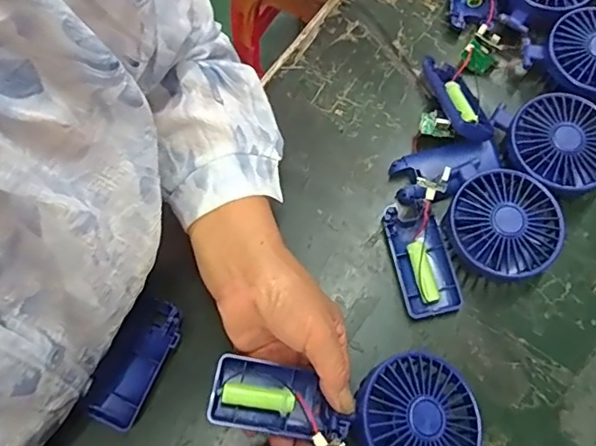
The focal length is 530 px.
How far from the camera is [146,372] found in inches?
16.62

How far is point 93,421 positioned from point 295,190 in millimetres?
241

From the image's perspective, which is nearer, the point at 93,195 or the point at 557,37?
the point at 93,195

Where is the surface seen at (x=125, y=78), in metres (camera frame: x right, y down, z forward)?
(-0.089, -0.075, 0.274)

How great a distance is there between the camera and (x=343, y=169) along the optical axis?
1.557ft

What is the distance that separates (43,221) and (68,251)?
2.9cm

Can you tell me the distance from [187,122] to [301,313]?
0.163 metres

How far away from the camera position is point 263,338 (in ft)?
1.263

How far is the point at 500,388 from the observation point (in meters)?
0.413

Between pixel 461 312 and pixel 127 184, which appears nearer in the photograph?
pixel 127 184

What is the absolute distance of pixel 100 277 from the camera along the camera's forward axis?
1.032 feet

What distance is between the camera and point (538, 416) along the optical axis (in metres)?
0.406

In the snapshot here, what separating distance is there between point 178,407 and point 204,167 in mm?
186

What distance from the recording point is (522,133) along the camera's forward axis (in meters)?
0.436

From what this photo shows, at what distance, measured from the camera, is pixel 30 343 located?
297 mm

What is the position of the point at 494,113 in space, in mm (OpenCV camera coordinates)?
(173, -97, 454)

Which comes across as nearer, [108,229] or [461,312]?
[108,229]

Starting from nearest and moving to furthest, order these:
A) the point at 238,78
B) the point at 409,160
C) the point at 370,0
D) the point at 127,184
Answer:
the point at 127,184
the point at 238,78
the point at 409,160
the point at 370,0

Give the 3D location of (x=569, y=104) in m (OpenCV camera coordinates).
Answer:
(0.229, -0.100, 0.432)

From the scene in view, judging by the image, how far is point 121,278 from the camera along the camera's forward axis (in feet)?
1.119

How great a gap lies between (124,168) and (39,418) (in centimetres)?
15.9

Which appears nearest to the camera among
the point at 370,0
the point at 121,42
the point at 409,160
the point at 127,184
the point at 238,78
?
the point at 121,42

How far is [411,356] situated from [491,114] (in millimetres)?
221
